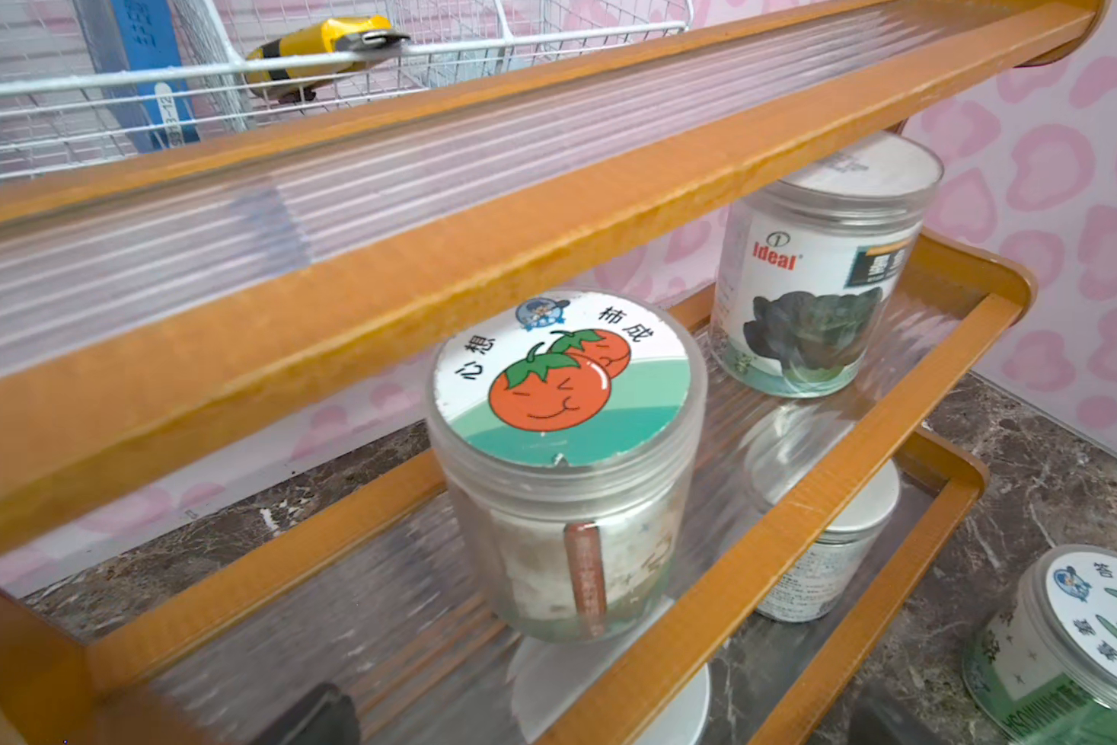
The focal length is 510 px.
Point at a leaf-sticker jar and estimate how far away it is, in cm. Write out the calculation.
Location: (822, 233)
Edge pixels: (728, 217), (891, 291)
Apparent span = √((891 − 728)² + (291 − 217)²) = 179 px
True span ≈ 8.0 cm
Distance from the camera = focal length × true span ÷ apparent span = 510 × 8.0 ÷ 179 = 22.8 cm
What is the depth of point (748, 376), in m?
0.27
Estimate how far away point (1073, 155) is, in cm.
46.9
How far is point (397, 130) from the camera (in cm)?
13.7
